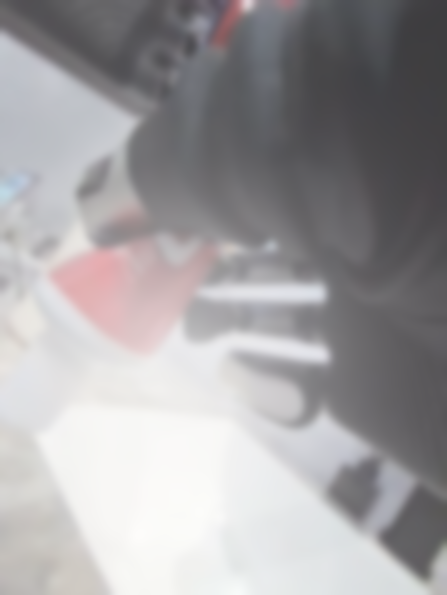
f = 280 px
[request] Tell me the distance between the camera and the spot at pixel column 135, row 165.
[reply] Somewhere near 6.5 centimeters.
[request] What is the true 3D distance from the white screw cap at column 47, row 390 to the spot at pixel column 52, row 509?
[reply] About 8.6 centimeters apart.
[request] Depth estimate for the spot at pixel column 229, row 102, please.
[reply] I'd estimate 4.6 centimeters.
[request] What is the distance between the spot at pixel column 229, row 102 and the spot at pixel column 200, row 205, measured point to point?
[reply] 1.8 centimeters or so.
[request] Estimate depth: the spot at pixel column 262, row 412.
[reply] I'd estimate 10.5 centimeters.
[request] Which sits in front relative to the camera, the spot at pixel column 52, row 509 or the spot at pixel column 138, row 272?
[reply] The nearer one is the spot at pixel column 138, row 272.
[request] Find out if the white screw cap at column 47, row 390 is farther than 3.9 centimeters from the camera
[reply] yep
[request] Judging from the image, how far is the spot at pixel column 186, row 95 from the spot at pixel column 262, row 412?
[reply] About 10.0 centimeters.
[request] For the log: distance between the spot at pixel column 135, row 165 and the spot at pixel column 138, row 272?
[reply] The distance is about 2.7 centimeters.
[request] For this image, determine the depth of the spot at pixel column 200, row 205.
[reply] 5.7 centimeters, roughly.
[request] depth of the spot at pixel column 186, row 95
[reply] Somewhere near 5.3 centimeters.
